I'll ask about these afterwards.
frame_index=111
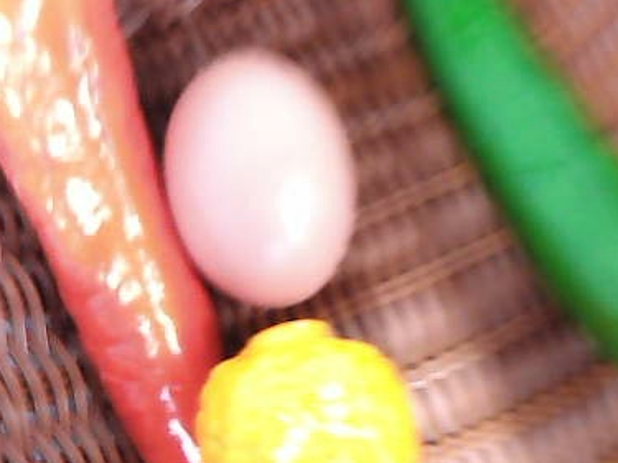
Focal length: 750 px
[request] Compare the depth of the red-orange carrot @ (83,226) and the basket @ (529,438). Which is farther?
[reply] basket
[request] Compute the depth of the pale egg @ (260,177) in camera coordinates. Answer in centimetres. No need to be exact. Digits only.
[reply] 17
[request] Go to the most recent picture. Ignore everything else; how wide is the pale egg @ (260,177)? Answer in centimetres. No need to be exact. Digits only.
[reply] 4
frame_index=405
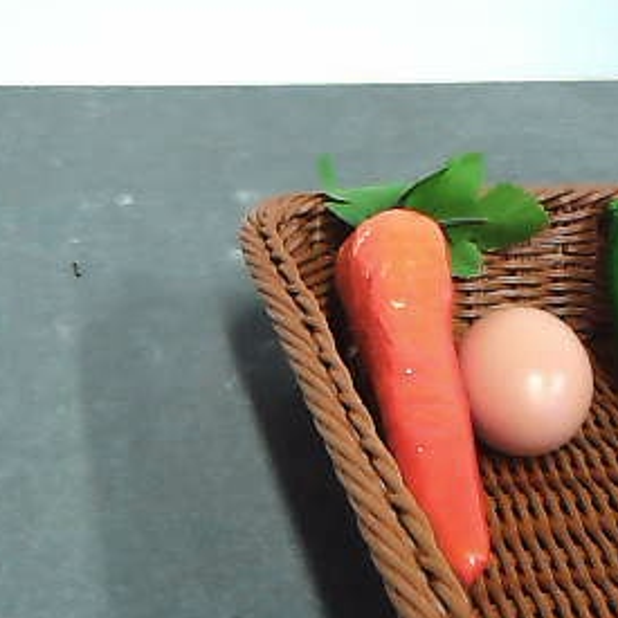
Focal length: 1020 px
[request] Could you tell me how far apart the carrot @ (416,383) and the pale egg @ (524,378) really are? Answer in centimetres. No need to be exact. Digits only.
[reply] 4
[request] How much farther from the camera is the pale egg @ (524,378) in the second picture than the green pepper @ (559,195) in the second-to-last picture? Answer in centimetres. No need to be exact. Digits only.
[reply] 14
